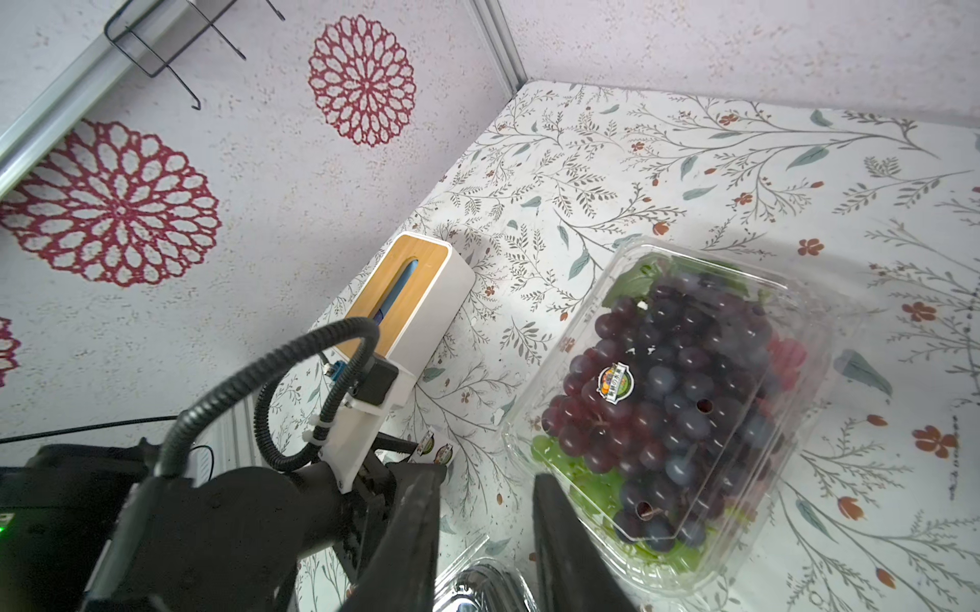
how far r the fingers from the sticker @ (614, 387)
(A) 0.076 m
(B) 0.147 m
B
